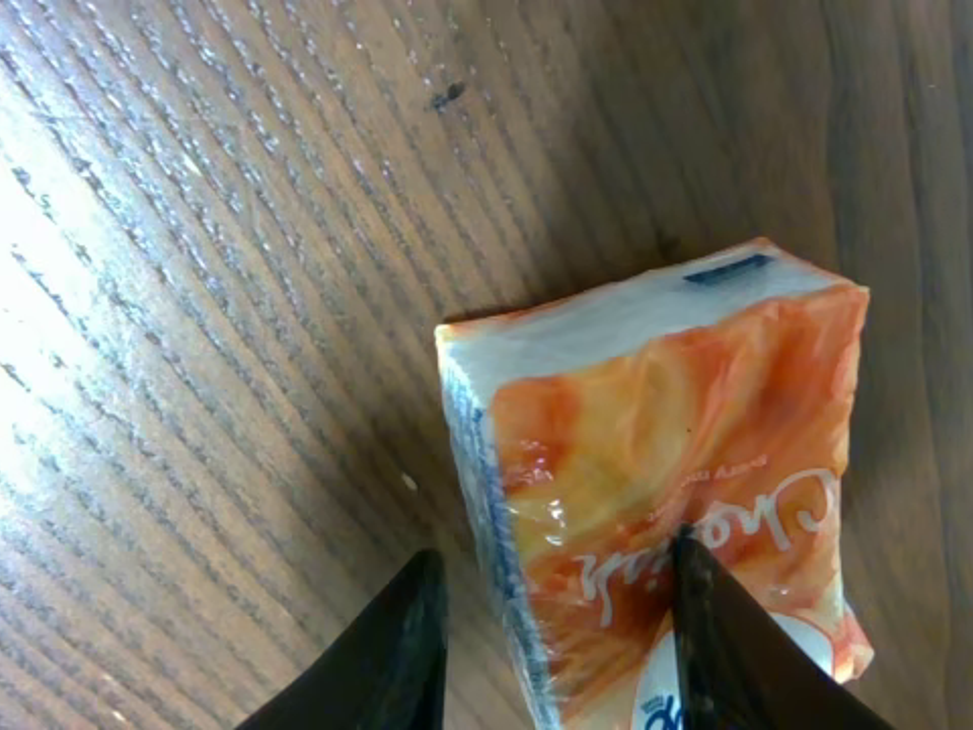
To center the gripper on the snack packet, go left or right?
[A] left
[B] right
B
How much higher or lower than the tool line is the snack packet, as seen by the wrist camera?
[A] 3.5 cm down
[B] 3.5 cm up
B
